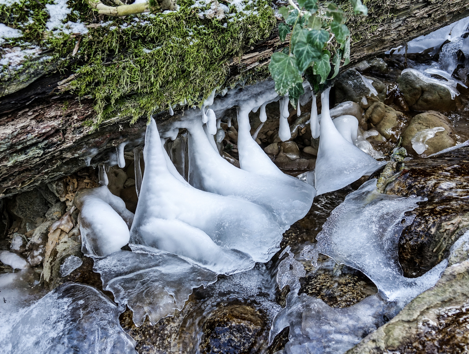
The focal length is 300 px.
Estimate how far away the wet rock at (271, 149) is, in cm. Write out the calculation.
Opposite edges: (263, 149), (279, 149)
Actual size ≈ 19.9 cm
Size in the image = 279 - 263 = 16 px
Distance from the camera = focal length × actual size / size in the image = 300 × 19.9 / 16 = 373.1 cm
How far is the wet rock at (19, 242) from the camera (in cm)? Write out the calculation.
Opposite edges: (22, 234), (16, 252)
Actual size ≈ 17.8 cm
Size in the image = √((22 - 16)² + (252 - 234)²) = 19 px
Distance from the camera = focal length × actual size / size in the image = 300 × 17.8 / 19 = 281.1 cm
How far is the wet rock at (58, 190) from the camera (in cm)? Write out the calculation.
Opposite edges: (54, 180), (64, 200)
Actual size ≈ 20.2 cm
Size in the image = √((64 - 54)² + (200 - 180)²) = 22 px
Distance from the camera = focal length × actual size / size in the image = 300 × 20.2 / 22 = 275.5 cm
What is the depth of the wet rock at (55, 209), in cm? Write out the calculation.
Opposite edges: (47, 220), (64, 203)
Actual size ≈ 22.3 cm
Size in the image = √((64 - 47)² + (220 - 203)²) = 24 px
Distance from the camera = focal length × actual size / size in the image = 300 × 22.3 / 24 = 278.8 cm
